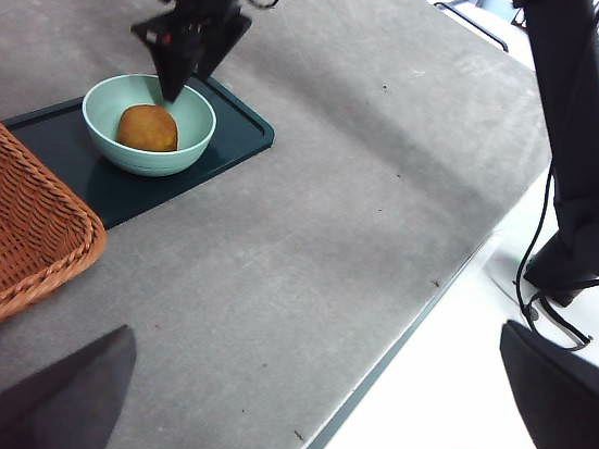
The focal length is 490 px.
Q1. What is the depth value of the round orange-brown fruit located at (146, 126)?
[1] 13.2 cm [2] 48.1 cm [3] 25.2 cm [4] 91.8 cm
A1. 2

Q2. How far back from the lens is point (534, 413)?
[1] 10.4 cm [2] 22.0 cm
A2. 1

Q3. I'm wondering how far the round orange-brown fruit located at (146, 126) is from point (534, 413).
[1] 79.2 cm [2] 44.6 cm
A3. 2

Q4. Point (439, 438) and point (139, 35): which of them is farther from the lens?
[1] point (139, 35) [2] point (439, 438)
A4. 1

Q5. What's the z-distance of point (136, 40) from the camera?
[1] 148.0 cm [2] 44.1 cm [3] 98.9 cm [4] 66.0 cm
A5. 4

Q6. Find the distance between point (579, 16) and point (136, 40).
[1] 6.8 cm [2] 26.4 cm [3] 13.4 cm [4] 52.2 cm
A6. 4

Q7. For point (579, 16) and point (526, 174), whose distance to the camera is larger?
[1] point (579, 16) [2] point (526, 174)
A7. 2

